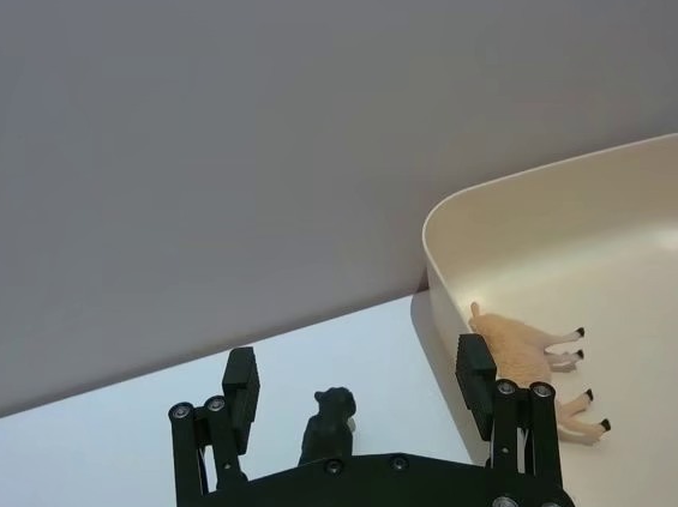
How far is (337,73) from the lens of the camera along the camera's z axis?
278mm

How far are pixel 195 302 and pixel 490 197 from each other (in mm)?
230

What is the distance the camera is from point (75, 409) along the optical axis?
1.131ft

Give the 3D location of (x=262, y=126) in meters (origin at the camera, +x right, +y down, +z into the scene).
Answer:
(-0.046, -0.076, 0.283)

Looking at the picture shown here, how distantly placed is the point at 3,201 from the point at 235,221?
13.3cm

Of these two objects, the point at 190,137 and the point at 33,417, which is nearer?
the point at 190,137

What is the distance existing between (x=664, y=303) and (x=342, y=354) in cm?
23.8

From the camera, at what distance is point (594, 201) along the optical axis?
367 millimetres

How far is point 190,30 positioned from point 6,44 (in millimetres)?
85

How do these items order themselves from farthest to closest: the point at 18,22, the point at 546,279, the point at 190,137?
the point at 546,279
the point at 190,137
the point at 18,22

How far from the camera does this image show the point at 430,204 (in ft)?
1.189

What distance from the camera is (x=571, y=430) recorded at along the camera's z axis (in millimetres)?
278

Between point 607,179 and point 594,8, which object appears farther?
point 607,179

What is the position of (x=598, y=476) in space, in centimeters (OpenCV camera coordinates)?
(14.8, 12.7, 26.5)

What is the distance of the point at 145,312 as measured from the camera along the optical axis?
0.341 meters

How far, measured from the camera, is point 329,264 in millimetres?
368

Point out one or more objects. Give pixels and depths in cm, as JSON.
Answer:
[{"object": "black toy animal", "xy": [329, 424], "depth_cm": 28.8}]

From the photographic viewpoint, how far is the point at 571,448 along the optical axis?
0.278m
